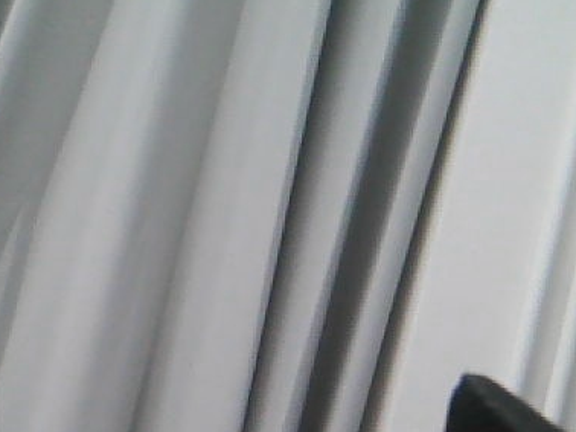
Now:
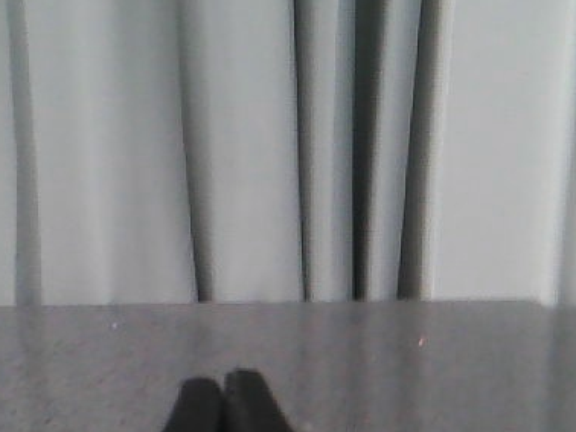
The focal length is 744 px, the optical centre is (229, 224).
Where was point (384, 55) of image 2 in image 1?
out of view
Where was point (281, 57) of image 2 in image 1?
out of view
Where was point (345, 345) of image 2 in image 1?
out of view
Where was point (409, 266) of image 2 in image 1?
out of view
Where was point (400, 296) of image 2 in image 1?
out of view
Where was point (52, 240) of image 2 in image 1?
out of view
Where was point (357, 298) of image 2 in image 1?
out of view
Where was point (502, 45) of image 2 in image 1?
out of view
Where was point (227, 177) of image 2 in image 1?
out of view
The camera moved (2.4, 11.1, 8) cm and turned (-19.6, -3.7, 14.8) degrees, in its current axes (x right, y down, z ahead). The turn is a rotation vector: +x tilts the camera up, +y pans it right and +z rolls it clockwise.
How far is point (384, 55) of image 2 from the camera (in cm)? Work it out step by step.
Match in image 1: out of view, so can't triangulate
Depth by eye ≈ 73.7 cm
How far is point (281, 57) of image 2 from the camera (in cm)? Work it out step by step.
Match in image 1: out of view, so can't triangulate
Depth by eye ≈ 71.7 cm
